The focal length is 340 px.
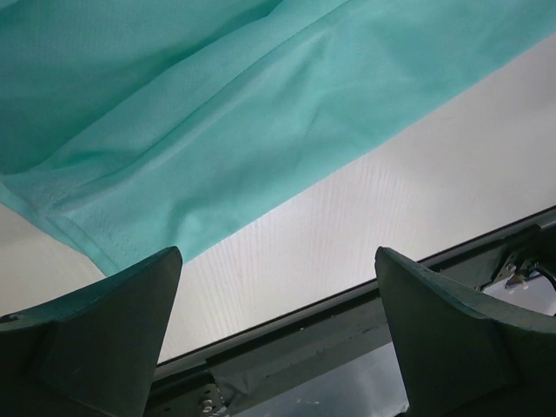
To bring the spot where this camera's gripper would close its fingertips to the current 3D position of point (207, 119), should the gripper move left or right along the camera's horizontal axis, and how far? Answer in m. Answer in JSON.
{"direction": "left", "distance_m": 0.033}

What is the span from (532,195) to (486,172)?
12.4 cm

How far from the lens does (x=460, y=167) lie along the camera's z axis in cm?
29.4

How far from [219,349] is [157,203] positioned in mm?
187

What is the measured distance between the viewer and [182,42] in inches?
5.73

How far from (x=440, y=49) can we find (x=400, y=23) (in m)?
0.038

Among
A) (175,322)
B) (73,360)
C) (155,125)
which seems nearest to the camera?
(73,360)

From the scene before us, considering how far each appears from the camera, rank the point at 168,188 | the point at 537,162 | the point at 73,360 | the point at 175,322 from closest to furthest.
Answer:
the point at 73,360 → the point at 168,188 → the point at 175,322 → the point at 537,162

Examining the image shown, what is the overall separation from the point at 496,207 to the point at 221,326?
12.43 inches

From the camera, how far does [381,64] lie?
0.190 meters

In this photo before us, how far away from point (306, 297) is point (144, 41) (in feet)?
0.814

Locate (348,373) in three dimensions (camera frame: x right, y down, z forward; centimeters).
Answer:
(9.8, 23.1, 49.0)

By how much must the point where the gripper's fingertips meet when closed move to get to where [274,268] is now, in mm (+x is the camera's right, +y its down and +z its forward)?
(-3, 27, 124)

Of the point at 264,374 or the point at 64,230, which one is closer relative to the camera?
the point at 64,230

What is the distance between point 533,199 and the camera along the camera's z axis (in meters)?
0.399

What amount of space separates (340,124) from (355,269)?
16.7 cm

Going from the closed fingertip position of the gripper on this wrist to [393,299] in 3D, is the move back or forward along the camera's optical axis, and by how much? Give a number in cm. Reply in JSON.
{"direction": "back", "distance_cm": 2.4}

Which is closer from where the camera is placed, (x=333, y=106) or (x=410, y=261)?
(x=410, y=261)

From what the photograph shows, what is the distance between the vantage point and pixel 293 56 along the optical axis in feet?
0.538

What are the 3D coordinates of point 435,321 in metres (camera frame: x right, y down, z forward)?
(0.042, 0.029, 0.091)

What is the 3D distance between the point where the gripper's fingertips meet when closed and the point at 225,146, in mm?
67

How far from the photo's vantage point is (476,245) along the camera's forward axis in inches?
16.45

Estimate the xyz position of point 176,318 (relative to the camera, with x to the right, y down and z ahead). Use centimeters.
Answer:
(-8.0, 8.0, 26.1)

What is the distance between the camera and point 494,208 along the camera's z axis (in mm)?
371

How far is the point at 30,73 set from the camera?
132mm

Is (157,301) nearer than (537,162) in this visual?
Yes

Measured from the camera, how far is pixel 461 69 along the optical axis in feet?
0.708
